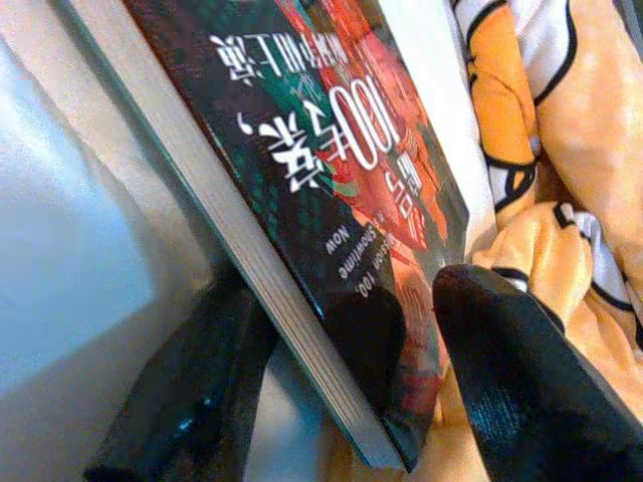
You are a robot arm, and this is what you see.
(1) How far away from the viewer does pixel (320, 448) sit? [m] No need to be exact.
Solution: Approximately 0.10 meters.
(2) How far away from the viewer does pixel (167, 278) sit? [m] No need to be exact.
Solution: Approximately 0.08 meters.
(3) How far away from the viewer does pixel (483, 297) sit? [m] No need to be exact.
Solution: Approximately 0.08 meters.
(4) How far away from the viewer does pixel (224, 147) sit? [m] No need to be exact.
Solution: Approximately 0.07 meters.
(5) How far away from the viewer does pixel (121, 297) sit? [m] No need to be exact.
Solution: Approximately 0.07 meters.
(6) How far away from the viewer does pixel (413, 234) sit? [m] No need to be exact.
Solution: Approximately 0.13 meters.
